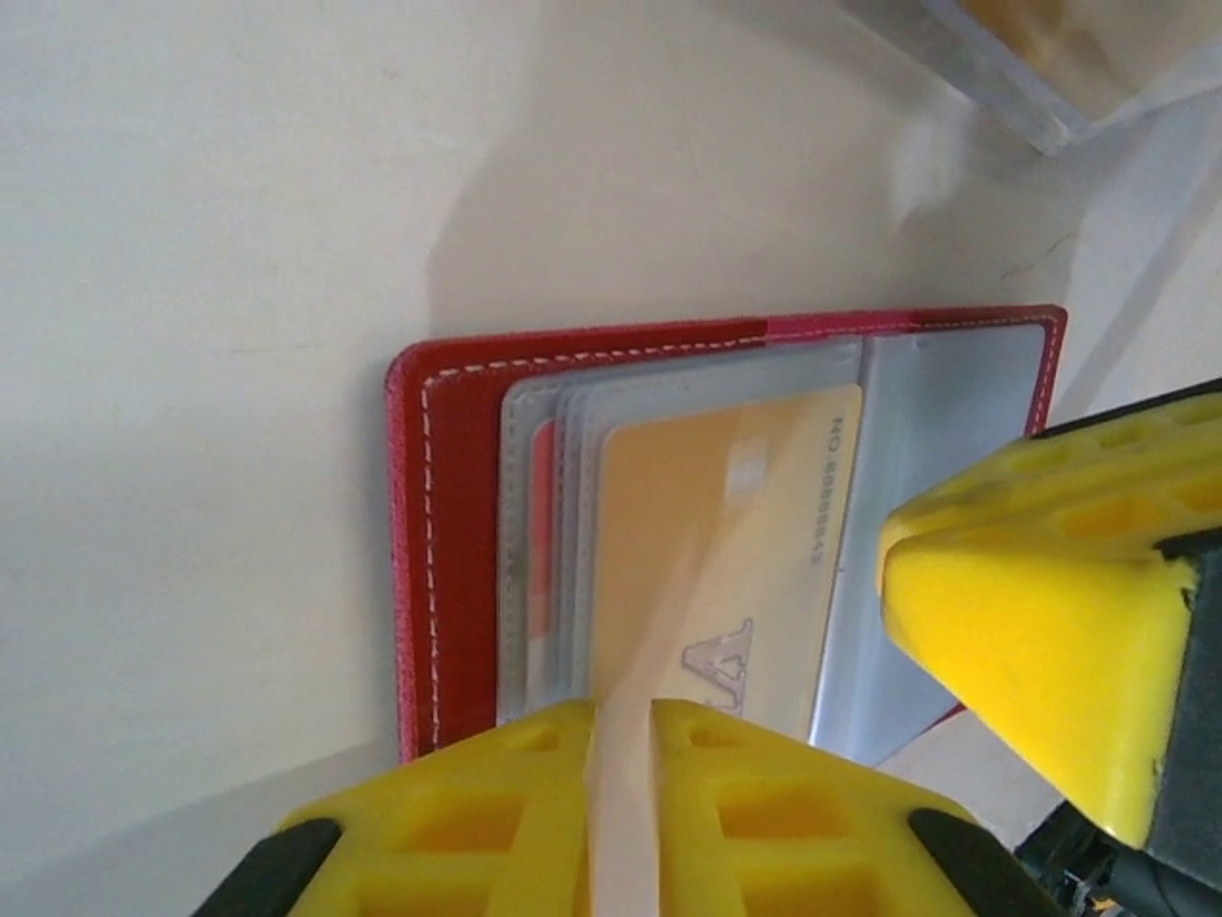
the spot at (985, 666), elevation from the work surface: 4.3 centimetres
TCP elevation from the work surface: 1.7 centimetres
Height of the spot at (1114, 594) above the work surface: 5.5 centimetres
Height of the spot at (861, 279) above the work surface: 0.0 centimetres
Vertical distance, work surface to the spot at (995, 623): 4.3 centimetres
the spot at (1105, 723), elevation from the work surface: 5.7 centimetres
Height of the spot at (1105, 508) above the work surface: 4.7 centimetres
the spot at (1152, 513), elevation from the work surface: 5.2 centimetres
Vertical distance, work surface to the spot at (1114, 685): 5.7 centimetres
